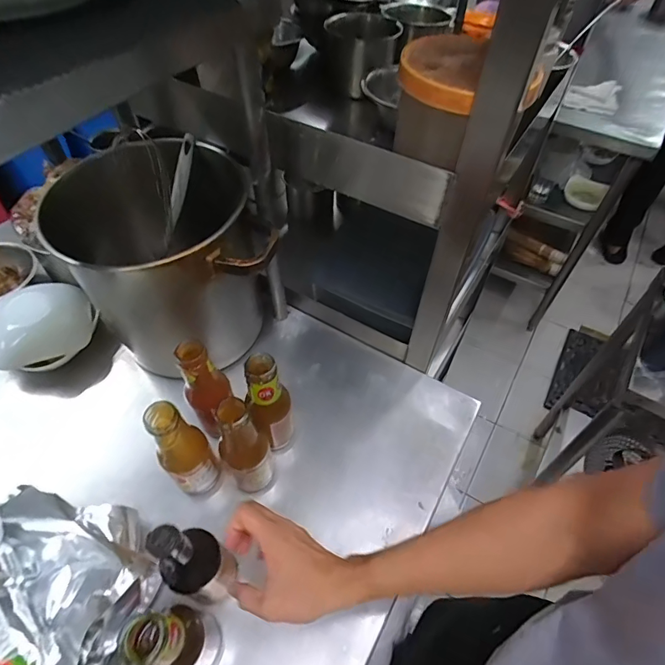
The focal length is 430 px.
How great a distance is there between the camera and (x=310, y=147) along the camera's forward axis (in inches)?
20.69

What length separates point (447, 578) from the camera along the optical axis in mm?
405

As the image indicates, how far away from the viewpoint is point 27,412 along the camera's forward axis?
26.10 inches

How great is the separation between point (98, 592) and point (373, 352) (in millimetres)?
490

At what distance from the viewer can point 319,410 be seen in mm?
677

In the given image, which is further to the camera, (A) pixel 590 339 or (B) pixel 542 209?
(A) pixel 590 339

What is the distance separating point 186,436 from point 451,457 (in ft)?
1.23

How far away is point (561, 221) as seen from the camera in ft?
4.94

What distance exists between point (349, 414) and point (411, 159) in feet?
1.26

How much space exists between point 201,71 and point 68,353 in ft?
1.54

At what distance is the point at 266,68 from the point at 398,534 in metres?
0.68

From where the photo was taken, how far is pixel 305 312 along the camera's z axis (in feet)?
2.59

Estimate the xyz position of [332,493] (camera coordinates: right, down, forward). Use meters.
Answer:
(0.000, 0.224, 0.601)

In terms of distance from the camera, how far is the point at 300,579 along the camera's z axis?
1.369 feet

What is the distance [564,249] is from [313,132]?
5.157ft

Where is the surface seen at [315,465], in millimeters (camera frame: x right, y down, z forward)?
(-24, 192, 624)

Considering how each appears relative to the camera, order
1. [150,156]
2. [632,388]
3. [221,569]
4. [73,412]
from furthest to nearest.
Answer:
[632,388] > [73,412] > [150,156] > [221,569]

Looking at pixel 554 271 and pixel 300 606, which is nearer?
pixel 300 606

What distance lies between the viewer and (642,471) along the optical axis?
0.35 meters

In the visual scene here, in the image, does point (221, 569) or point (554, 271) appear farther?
point (554, 271)

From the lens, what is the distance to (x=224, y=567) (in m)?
0.45

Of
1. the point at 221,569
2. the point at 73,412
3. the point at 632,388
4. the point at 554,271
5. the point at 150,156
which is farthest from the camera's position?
the point at 554,271

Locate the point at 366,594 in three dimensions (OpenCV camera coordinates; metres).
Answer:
(0.032, 0.250, 0.412)
